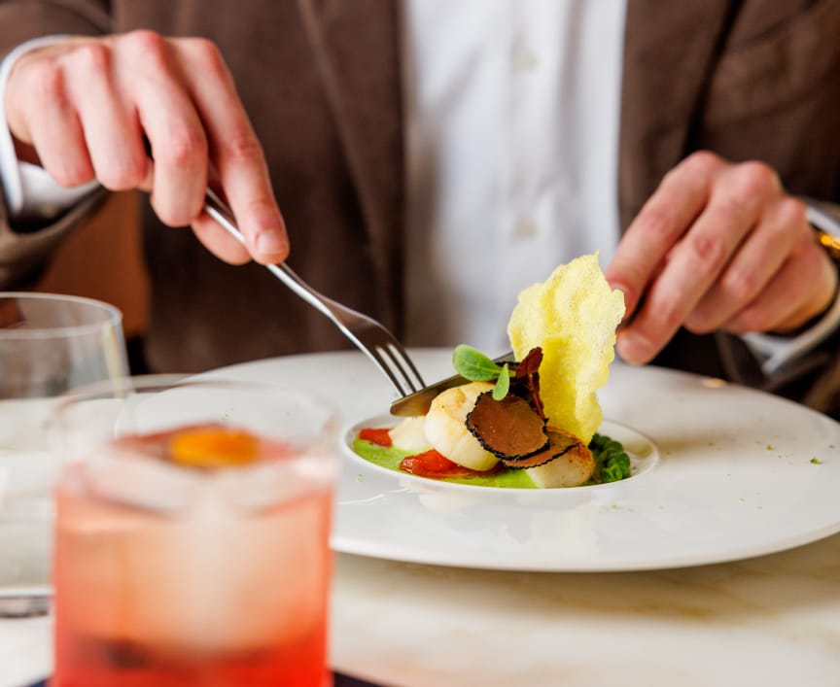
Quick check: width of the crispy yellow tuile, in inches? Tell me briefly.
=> Maybe 1.6 inches.
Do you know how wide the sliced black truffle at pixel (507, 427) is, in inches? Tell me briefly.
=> Maybe 1.2 inches.
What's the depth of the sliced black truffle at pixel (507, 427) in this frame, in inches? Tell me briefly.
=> 22.6 inches.
